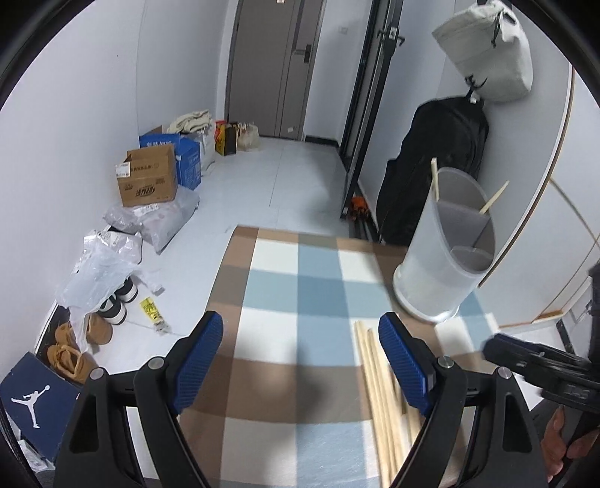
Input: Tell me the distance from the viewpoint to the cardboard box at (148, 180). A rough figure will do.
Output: 79 centimeters
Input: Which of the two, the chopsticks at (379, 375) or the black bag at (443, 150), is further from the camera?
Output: the black bag
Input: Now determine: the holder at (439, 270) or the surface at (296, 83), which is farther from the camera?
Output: the surface at (296, 83)
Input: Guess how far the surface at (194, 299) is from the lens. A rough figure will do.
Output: 72 centimeters
